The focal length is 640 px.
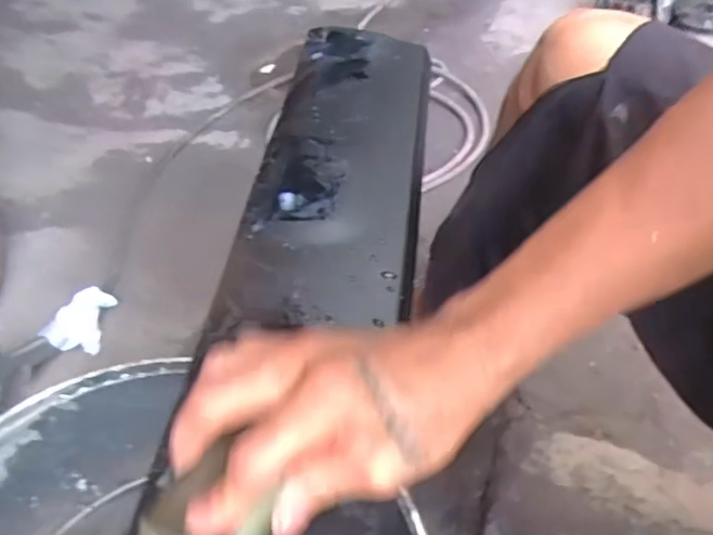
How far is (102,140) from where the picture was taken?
1217 millimetres

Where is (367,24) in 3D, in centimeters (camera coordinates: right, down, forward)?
(2.8, -58.9, 156.0)

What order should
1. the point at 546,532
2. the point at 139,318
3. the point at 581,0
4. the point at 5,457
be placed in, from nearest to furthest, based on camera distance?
the point at 5,457, the point at 546,532, the point at 139,318, the point at 581,0

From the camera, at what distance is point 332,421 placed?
27.5cm

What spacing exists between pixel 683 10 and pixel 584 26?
44.76 inches

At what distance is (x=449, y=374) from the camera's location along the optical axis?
0.982ft

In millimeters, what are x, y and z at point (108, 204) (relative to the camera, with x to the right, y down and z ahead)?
(-425, -109, 1107)

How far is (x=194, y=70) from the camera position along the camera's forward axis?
1.403 metres

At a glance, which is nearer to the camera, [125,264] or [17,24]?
[125,264]

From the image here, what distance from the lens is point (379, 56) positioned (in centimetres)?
66.0

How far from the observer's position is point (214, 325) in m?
0.418

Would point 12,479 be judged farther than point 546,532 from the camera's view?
No

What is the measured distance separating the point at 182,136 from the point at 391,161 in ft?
2.626

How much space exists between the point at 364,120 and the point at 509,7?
47.08 inches

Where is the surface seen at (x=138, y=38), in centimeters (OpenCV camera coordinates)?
(-49.9, -52.4, 147.2)

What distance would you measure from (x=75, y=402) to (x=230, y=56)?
116.9 cm

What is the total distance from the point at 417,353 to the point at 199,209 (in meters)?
0.872

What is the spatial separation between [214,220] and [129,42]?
0.638 meters

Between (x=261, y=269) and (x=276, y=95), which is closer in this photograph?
(x=261, y=269)

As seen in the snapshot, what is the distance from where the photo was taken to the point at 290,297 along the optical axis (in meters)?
0.429

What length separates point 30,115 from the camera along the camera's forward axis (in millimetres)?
1261

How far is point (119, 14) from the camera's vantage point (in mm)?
1575

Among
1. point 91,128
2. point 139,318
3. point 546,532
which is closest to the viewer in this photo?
point 546,532
